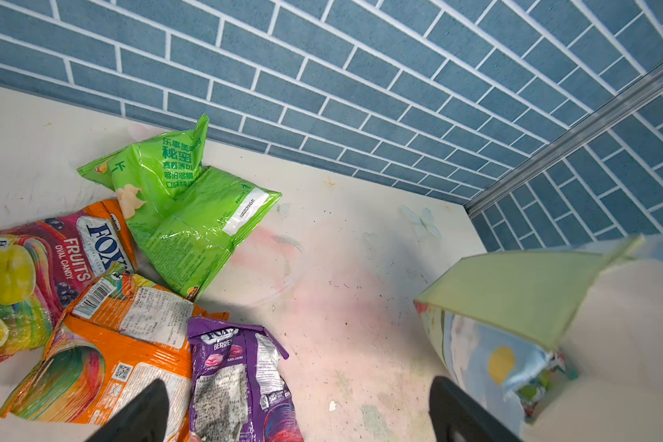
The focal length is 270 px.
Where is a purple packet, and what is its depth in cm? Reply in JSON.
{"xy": [232, 379], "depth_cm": 25.4}
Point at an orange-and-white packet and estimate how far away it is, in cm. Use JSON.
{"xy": [121, 338], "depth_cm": 23.6}
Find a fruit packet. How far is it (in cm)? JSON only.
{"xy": [18, 281], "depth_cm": 23.0}
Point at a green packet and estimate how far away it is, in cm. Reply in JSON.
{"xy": [183, 206], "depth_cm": 29.7}
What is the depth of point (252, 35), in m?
0.36
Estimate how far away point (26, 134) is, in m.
0.34
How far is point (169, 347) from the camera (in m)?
0.25
